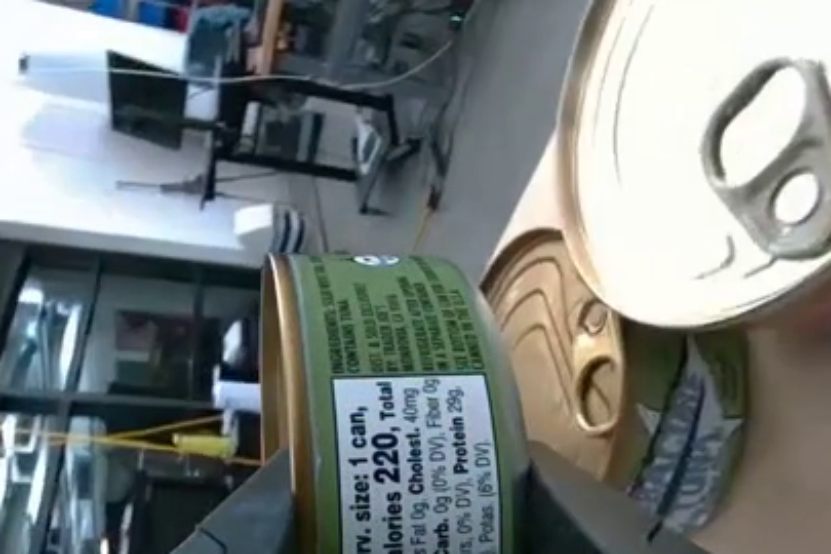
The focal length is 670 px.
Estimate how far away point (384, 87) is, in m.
2.950
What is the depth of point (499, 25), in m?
2.476
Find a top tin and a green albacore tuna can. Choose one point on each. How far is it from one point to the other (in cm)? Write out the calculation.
Top tin: pixel (774, 109), depth ~ 9.6 cm
Green albacore tuna can: pixel (390, 399), depth ~ 9.2 cm
Gap in the image plane ~ 7.0 cm
Depth gap = 9.6 - 9.2 = 0.4 cm
Straight-line distance = sqrt(gap in the image plane**2 + depth gap**2) = sqrt(7.0**2 + 0.4**2) = 7.0 cm
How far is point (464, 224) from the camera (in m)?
2.656
